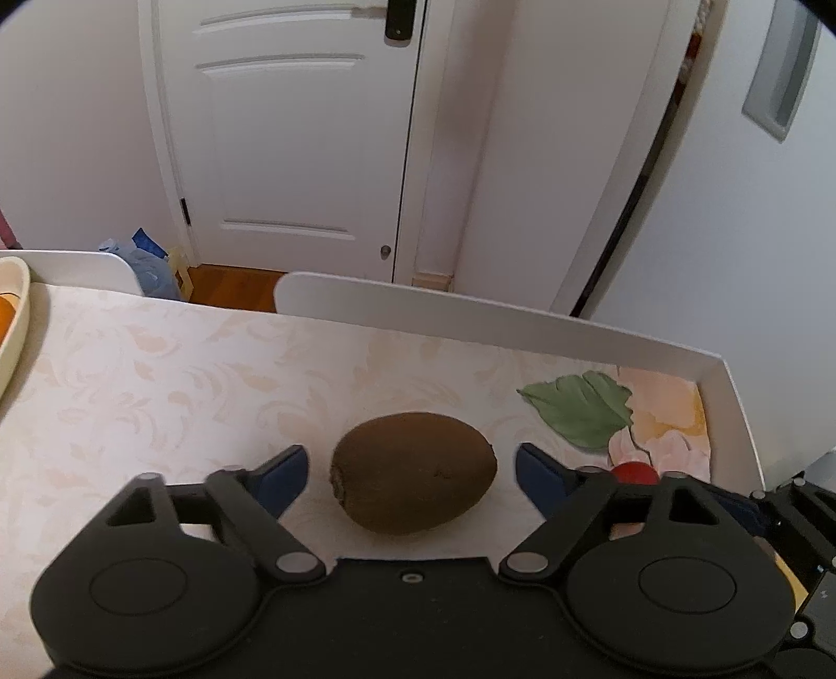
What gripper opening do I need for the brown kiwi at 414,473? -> roughly 6.6 cm
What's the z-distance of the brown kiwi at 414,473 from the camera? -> roughly 13.8 cm
